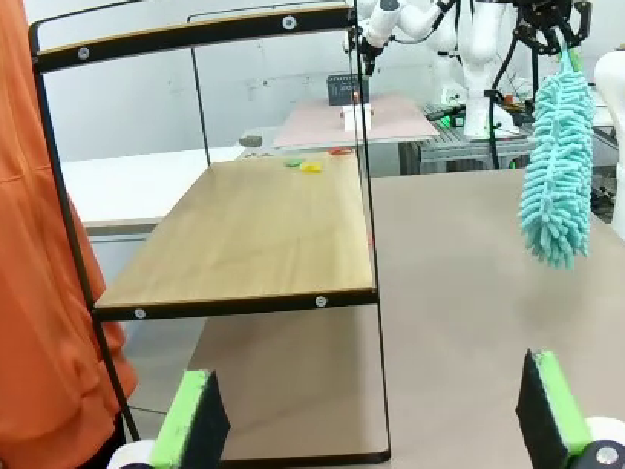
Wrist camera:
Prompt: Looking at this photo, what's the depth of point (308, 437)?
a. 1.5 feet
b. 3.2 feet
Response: a.

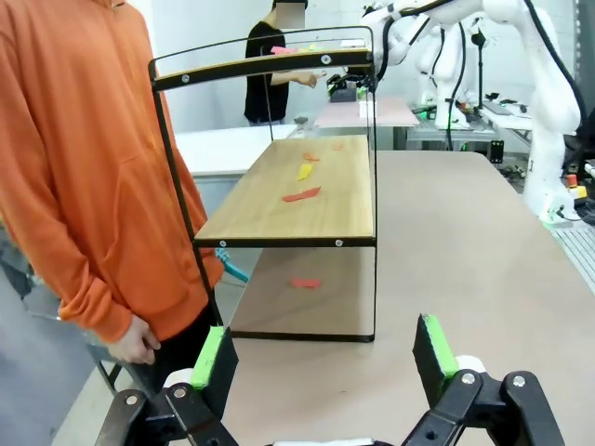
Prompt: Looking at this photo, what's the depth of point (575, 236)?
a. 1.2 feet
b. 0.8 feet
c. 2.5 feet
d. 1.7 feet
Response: c.

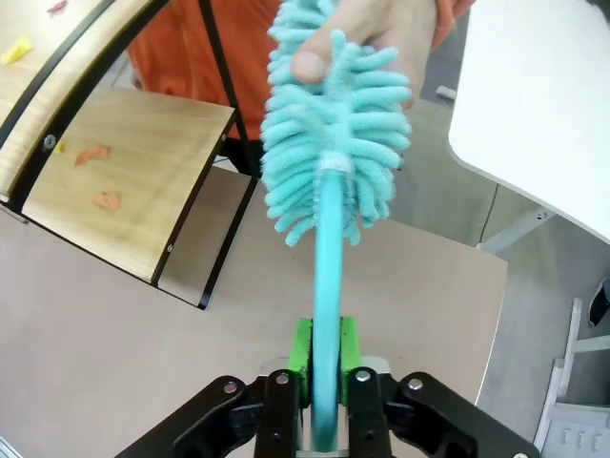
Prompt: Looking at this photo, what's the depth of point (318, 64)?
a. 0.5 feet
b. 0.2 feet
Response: a.

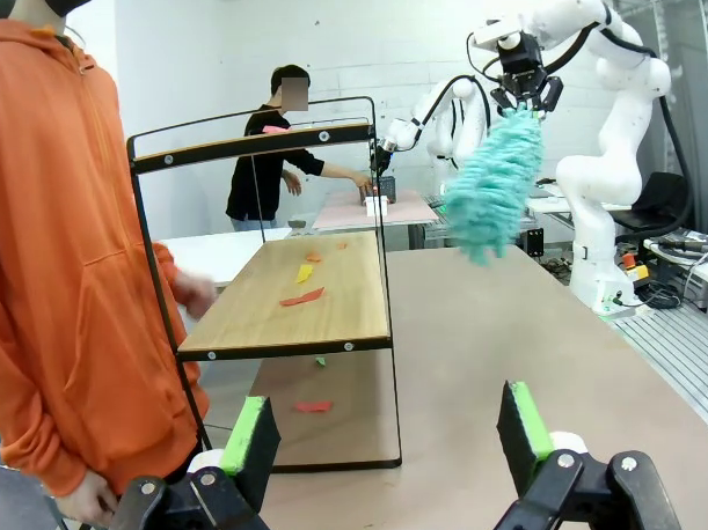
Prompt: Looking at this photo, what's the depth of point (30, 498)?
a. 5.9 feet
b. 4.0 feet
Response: b.

